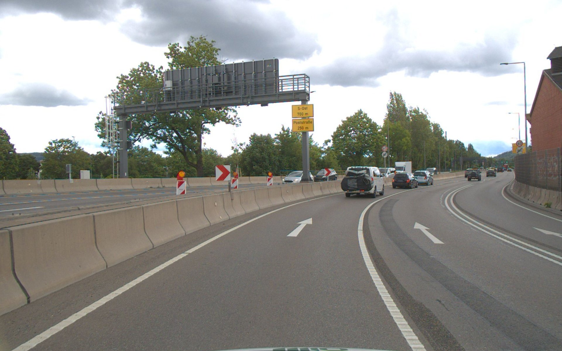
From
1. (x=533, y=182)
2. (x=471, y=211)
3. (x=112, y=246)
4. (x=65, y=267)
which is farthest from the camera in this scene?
(x=533, y=182)

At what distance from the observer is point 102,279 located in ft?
22.1

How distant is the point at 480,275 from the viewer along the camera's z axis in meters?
7.50

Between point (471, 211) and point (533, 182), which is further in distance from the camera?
point (533, 182)

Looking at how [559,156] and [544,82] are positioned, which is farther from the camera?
[544,82]

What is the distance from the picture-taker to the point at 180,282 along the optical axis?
6.63 meters

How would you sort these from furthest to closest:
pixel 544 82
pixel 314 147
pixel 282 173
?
1. pixel 314 147
2. pixel 282 173
3. pixel 544 82

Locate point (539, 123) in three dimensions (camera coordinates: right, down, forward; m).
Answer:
(20.81, -3.82, 38.69)

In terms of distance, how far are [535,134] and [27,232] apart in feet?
141

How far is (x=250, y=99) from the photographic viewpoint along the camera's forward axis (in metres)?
31.0

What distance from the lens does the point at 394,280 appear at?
23.0 feet

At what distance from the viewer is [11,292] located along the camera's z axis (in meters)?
5.08

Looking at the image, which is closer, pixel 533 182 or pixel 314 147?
pixel 533 182

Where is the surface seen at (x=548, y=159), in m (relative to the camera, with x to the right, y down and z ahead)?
(14.26, -0.68, 25.59)

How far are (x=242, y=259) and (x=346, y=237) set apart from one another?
4067 millimetres

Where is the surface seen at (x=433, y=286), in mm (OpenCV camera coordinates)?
(2110, 1543, 6726)

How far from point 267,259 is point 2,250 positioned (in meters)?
4.42

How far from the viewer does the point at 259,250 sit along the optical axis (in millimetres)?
9511

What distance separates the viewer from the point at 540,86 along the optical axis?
37750mm

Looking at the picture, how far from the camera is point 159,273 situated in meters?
7.14

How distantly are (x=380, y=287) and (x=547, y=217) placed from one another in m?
15.0

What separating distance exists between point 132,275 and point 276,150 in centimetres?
5737

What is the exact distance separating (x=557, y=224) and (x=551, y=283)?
405 inches
